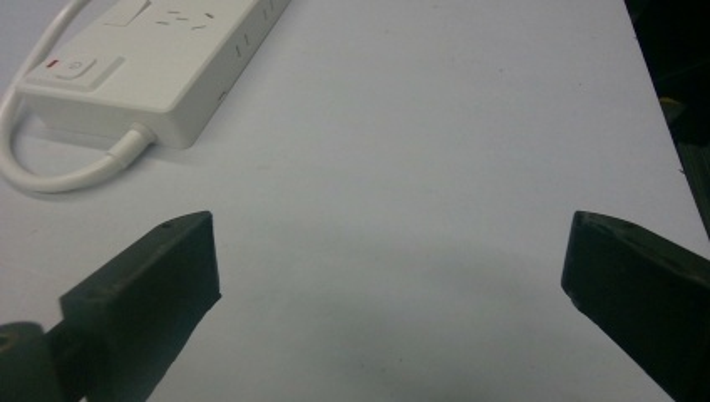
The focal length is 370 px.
Comparing how far pixel (290, 149) and pixel (550, 24) are from the camera, the nearer is pixel (290, 149).
Relative to the camera, the power strip at (158, 62) sits at a depth of 221 millimeters.
Between pixel (524, 164) and pixel (575, 312), the one more in the foreground is pixel (575, 312).
Of pixel (588, 335) and pixel (131, 124), the one with the larger depth is pixel (131, 124).
The vector from the power strip at (158, 62) to pixel (131, 124) has a length of 49 millimeters.
From the viewpoint of this photo, pixel (382, 248) is 162 millimeters away.
Straight-line distance, pixel (524, 164) to pixel (290, 149): 129 millimeters.
Measured in 3D, the distance from pixel (588, 335) to pixel (550, 24) is 277 millimeters.
